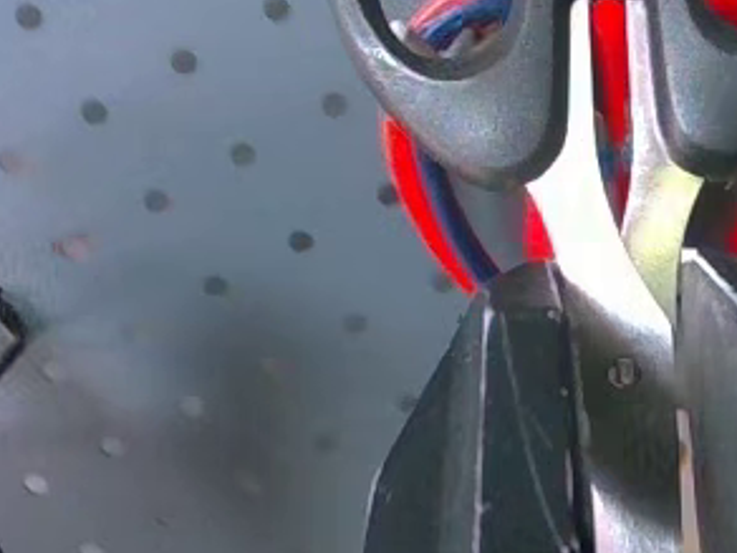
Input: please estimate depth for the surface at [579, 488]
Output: 6.8 centimeters
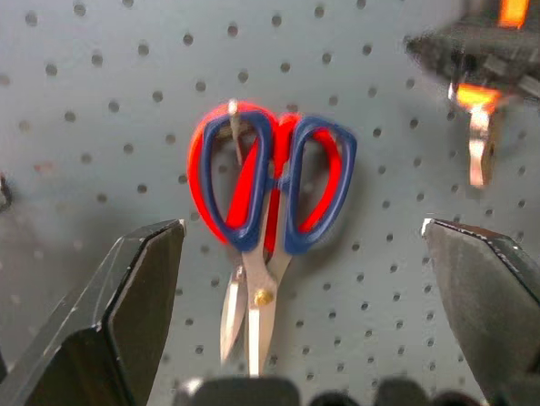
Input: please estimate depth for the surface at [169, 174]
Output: 21.0 centimeters
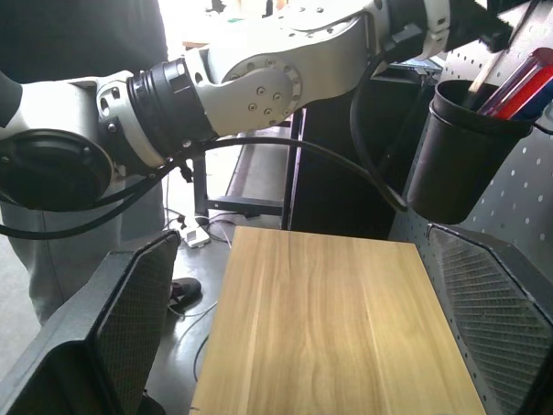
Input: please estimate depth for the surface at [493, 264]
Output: 7.5 centimeters
